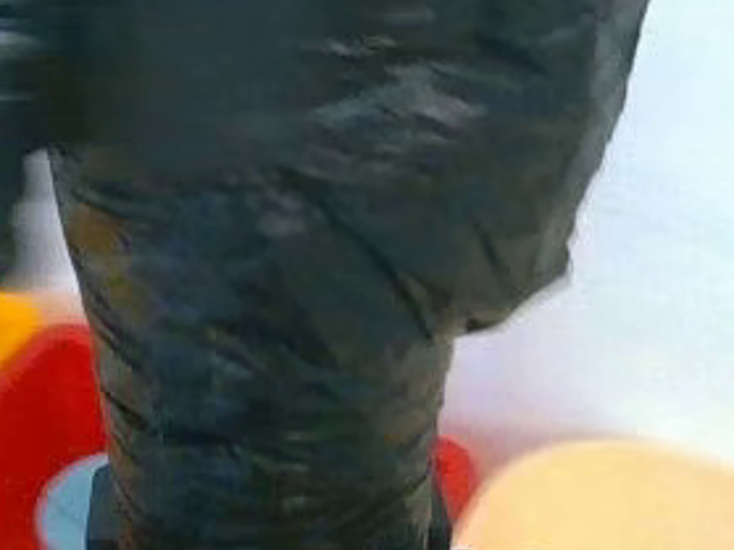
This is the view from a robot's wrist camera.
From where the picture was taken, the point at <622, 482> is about 36.2 centimetres away.
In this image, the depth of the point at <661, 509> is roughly 36.4 centimetres.
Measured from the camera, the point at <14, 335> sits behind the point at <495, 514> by 6.0 centimetres.
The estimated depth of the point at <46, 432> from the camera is 40.2 centimetres.
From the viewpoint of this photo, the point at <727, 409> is 35.0 centimetres away.
